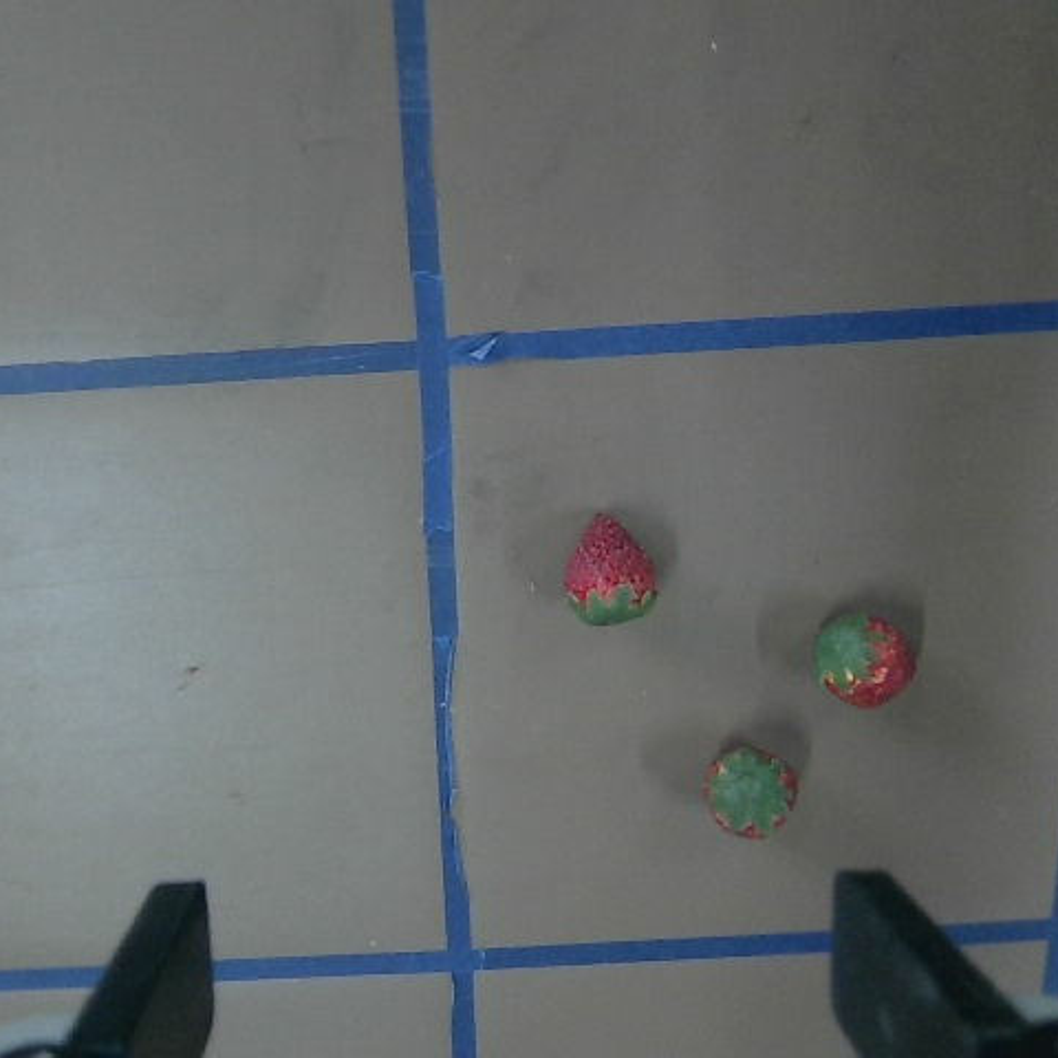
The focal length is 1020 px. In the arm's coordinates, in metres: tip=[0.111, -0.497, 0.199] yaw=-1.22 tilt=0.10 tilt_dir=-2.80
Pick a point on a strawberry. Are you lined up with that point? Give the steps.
Strawberry: at (607, 578)
Spot straight below the gripper: (476, 579)
Gap right in the picture ≈ 0.043 m
Gap up in the picture ≈ 0.006 m
Picture right, in the arm's axes = (cos(yaw), sin(yaw)) = (cos(-1.22), sin(-1.22)) = (0.344, -0.939)
Picture up, in the arm's axes = (-sin(yaw), cos(yaw)) = (0.939, 0.344)
Move = gap right × picture right + gap up × picture up = 0.043 × (0.344, -0.939) + 0.006 × (0.939, 0.344) = (0.020, -0.038) m
New position = tip + move = (0.111, -0.497) + (0.020, -0.038) = (0.131, -0.535) m
Length of the move = √(0.020² + (-0.038)²) = 0.043 m
Lined up (within 0.02 m)? 0.043 ≥ 0.02, so no
